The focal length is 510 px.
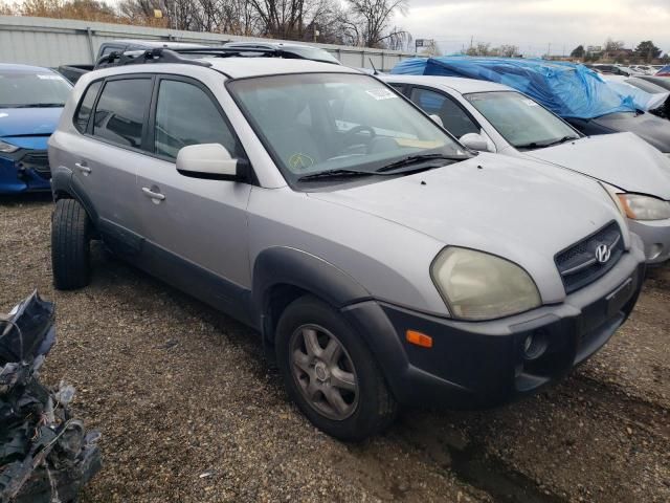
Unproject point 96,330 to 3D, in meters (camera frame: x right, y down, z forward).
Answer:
(-1.62, 0.54, 3.45)

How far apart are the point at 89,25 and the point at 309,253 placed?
17.0 meters

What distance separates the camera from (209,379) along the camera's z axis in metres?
2.89

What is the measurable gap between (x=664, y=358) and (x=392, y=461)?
1955 mm

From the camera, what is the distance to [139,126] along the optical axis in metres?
3.36

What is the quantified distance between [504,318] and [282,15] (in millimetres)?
37246

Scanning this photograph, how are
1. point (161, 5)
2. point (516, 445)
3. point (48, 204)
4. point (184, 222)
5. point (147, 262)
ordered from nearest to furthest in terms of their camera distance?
point (516, 445) < point (184, 222) < point (147, 262) < point (48, 204) < point (161, 5)

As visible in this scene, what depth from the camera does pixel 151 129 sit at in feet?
10.7

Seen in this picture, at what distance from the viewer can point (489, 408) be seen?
1979 millimetres

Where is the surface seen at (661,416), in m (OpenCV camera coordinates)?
(1.68, 0.85, 2.61)

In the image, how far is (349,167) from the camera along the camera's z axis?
2.59 m

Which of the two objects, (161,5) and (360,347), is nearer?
(360,347)

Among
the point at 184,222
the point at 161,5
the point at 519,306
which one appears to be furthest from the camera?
the point at 161,5

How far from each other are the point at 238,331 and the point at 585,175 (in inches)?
119

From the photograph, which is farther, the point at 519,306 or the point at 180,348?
the point at 180,348

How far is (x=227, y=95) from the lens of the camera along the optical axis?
2.70m

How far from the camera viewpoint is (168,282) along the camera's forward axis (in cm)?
340

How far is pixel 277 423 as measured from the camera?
254 cm

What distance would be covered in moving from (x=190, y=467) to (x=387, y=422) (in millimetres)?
907

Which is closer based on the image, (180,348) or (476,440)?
(476,440)

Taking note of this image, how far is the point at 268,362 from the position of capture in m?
3.07

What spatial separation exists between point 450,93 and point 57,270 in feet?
12.6

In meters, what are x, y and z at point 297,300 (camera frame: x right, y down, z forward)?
(-0.17, 0.23, 2.36)
